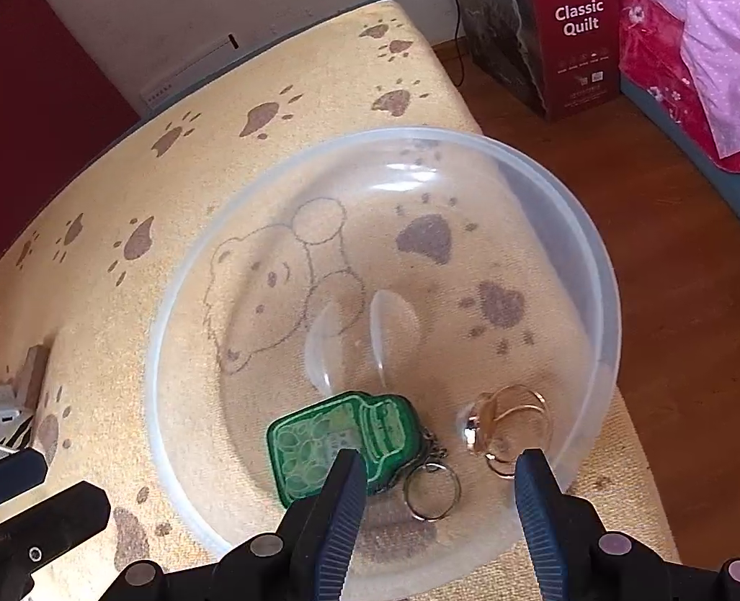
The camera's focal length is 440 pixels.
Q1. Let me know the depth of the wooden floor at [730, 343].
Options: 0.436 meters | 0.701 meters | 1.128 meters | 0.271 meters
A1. 0.701 meters

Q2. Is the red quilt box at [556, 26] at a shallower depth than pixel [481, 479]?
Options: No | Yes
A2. No

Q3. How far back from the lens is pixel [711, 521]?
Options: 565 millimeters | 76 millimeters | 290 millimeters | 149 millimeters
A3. 565 millimeters

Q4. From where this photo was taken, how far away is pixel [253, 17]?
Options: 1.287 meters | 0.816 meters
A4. 1.287 meters

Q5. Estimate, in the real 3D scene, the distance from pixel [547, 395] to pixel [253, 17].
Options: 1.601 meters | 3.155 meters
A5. 1.601 meters

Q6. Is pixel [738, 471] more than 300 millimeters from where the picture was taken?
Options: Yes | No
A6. Yes

